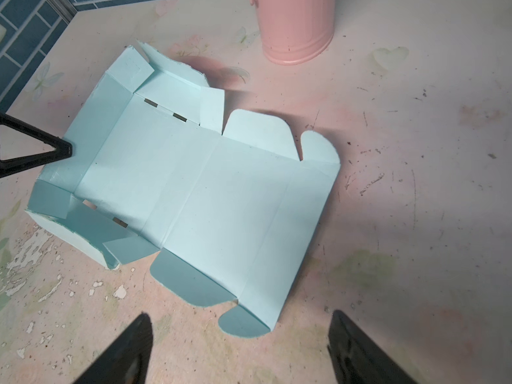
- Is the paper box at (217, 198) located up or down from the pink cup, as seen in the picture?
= down
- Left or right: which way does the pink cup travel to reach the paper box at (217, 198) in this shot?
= left
